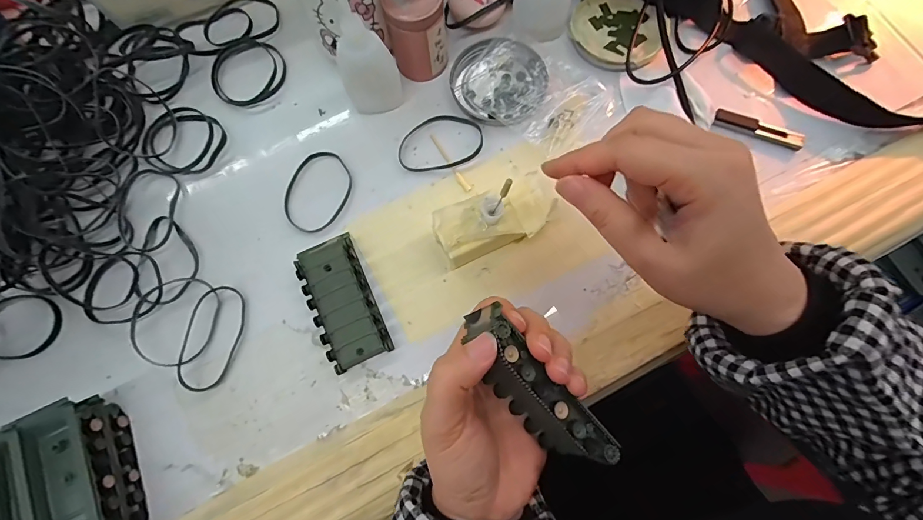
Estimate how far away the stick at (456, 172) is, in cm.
32.0
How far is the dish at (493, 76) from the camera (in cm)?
33.0
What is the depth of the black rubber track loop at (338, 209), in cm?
31.7
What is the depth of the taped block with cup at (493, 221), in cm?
28.7
